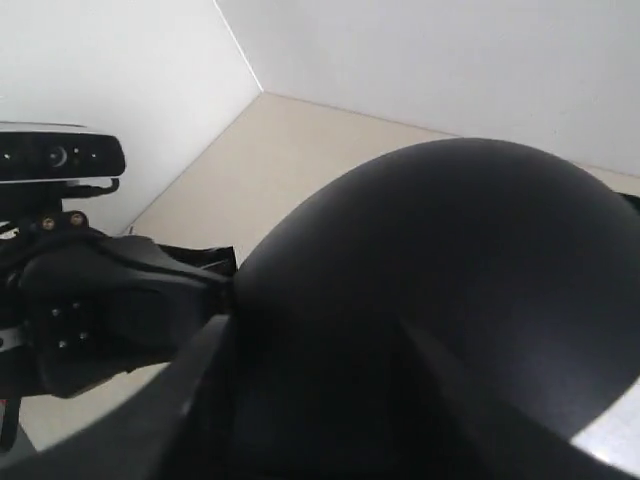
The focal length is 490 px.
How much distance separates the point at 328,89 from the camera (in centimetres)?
78.2

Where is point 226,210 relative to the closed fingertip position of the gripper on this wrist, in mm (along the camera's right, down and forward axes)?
(-144, -45, 648)

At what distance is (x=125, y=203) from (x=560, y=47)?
2.125ft

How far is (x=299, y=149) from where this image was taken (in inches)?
31.41

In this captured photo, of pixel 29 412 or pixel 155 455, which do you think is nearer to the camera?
pixel 155 455

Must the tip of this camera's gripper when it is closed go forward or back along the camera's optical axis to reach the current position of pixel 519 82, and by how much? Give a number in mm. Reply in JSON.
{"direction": "forward", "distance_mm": 444}

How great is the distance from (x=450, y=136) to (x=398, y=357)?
2.096 feet

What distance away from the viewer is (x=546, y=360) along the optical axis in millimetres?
98

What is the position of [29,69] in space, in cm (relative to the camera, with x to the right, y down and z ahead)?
(-35.6, -18.4, 61.1)

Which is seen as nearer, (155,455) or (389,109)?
(155,455)

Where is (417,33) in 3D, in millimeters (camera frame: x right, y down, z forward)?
(118, -222, 593)

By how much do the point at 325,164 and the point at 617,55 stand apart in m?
0.400

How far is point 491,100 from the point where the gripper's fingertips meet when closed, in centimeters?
56.4

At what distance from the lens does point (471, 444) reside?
0.068 metres

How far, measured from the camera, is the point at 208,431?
0.088 meters

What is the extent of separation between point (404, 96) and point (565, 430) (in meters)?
0.644

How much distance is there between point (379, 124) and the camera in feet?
2.536

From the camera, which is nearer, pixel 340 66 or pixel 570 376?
pixel 570 376

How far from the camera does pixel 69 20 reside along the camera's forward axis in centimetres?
62.3

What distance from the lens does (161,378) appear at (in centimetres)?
8.6

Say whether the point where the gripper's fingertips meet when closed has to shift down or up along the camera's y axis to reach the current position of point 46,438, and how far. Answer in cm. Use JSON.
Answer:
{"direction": "down", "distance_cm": 24.3}

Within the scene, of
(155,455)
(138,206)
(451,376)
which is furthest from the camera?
(138,206)

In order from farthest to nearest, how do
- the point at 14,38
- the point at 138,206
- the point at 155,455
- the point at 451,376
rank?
the point at 138,206
the point at 14,38
the point at 451,376
the point at 155,455

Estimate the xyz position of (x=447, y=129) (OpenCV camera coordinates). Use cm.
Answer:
(18.1, -12.6, 69.8)

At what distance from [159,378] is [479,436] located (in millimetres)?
53

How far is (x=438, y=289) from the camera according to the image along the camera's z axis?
111 mm

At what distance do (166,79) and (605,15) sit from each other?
0.577 m
